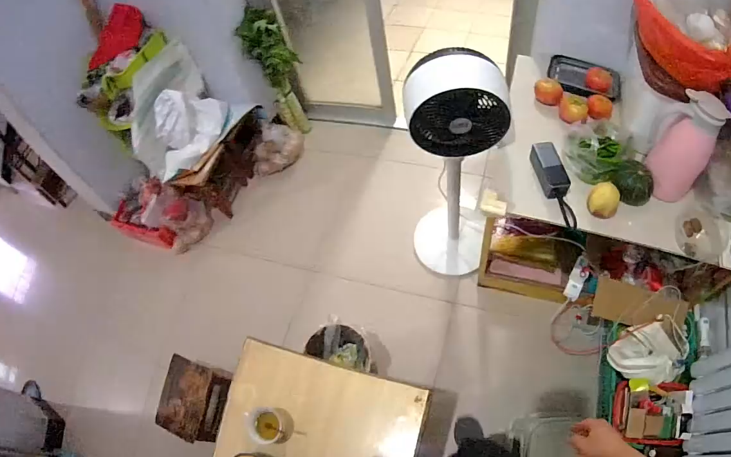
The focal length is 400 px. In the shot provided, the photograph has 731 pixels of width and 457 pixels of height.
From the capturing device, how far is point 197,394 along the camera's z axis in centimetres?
119.8

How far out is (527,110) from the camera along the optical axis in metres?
0.96

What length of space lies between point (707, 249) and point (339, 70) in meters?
1.57

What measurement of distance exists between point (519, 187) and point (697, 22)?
0.58 metres

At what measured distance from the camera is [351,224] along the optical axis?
1.66 meters

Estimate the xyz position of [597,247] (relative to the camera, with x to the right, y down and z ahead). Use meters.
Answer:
(0.710, 0.048, 1.077)

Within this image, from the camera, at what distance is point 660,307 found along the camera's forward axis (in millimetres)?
978

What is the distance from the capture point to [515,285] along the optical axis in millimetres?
1344

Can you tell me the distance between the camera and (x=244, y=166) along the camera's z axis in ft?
6.05

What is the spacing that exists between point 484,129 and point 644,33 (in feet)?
1.51

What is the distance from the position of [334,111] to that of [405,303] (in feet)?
3.36

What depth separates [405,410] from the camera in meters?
0.83

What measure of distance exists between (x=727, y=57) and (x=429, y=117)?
26.87 inches

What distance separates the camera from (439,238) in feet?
4.96

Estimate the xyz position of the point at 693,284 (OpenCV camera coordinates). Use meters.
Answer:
(0.995, 0.151, 0.904)

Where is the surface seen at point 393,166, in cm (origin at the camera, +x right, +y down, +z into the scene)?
(11.7, -26.6, 170.7)

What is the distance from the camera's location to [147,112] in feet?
4.68

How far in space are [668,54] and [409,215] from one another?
1.14m
